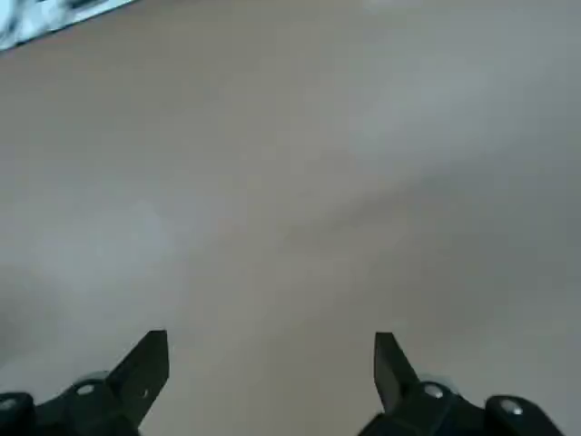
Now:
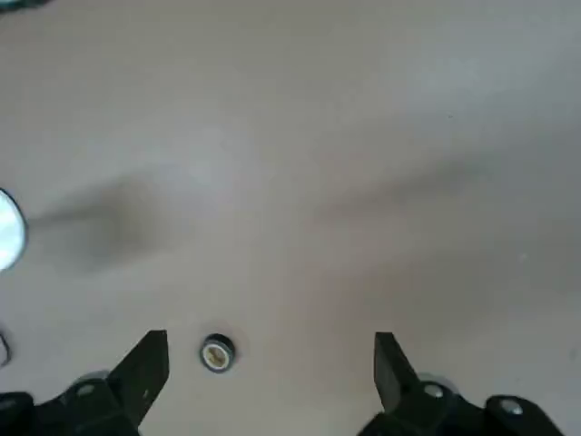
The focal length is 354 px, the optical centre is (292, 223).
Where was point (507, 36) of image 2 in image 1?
[347, 116]
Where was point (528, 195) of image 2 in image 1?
[393, 262]
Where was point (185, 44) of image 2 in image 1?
[28, 143]
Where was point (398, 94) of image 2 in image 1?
[251, 175]
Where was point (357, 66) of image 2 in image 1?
[206, 153]
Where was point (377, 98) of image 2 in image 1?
[230, 181]
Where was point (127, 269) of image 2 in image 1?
out of view
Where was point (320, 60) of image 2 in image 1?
[168, 149]
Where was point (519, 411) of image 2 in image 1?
on the gripper
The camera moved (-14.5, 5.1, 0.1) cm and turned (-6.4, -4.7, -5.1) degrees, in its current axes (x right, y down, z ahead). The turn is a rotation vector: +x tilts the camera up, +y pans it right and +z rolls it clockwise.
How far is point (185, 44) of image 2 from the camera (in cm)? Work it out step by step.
Match in image 1: (28, 143)
Lens distortion: small
With the camera's turn undone = (28, 143) rotated by (6.4, 4.7, 5.1) degrees = (72, 84)
Shift in x = 72 − 185 = -113 px
Pixels from centre = 72 − 292 = -220 px
Depth = (focal length × move right − pixels from centre × move ahead) / shift = (354 × (-14.5) − (-220) × 0.1) / (-113) = (-5133 − (-22)) / (-113) = -5111 / (-113) = 45.2 cm
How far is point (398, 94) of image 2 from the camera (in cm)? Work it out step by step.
Match in image 1: (251, 175)
Lens distortion: small
With the camera's turn undone = (251, 175) rotated by (6.4, 4.7, 5.1) degrees = (286, 132)
Shift in x = 286 − 398 = -112 px
Pixels from centre = 286 − 292 = -6 px
Depth = (focal length × move right − pixels from centre × move ahead) / shift = (354 × (-14.5) − (-6) × 0.1) / (-112) = (-5133 − (-0.6)) / (-112) = -5132.4 / (-112) = 45.8 cm
